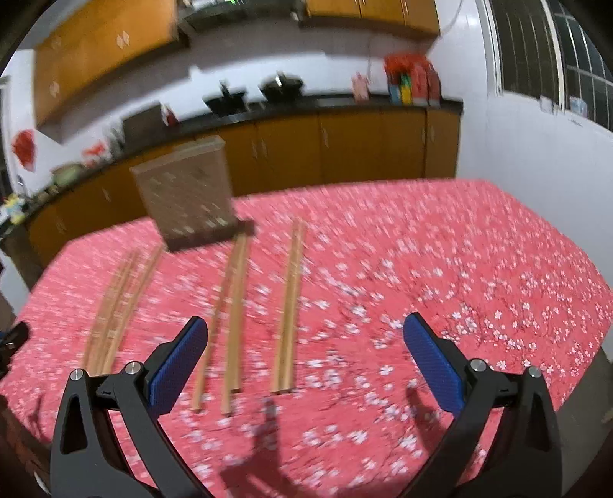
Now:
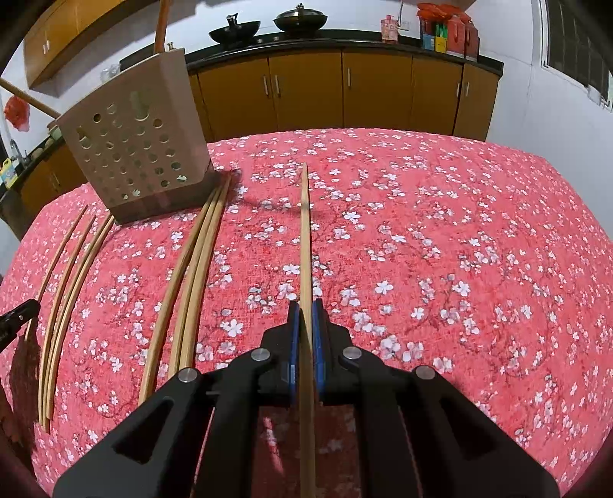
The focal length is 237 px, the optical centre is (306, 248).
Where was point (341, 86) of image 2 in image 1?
[319, 147]
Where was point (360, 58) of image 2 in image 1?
[335, 120]
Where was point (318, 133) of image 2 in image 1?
[305, 191]
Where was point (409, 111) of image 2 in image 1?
[381, 163]
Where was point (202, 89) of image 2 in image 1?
hidden
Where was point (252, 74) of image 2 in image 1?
[242, 139]
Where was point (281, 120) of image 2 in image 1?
[269, 181]
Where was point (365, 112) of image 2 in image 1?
[342, 168]
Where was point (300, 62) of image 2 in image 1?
[284, 127]
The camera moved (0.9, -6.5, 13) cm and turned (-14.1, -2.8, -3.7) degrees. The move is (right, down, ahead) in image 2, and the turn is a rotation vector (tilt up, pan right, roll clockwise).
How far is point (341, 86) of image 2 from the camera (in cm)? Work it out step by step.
Match in image 1: (319, 147)
Lens distortion: too large to triangulate
Depth by eye ≈ 103.2 cm
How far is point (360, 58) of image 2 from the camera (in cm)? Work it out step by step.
Match in image 1: (335, 120)
Lens distortion: too large to triangulate
Depth by eye ≈ 90.9 cm
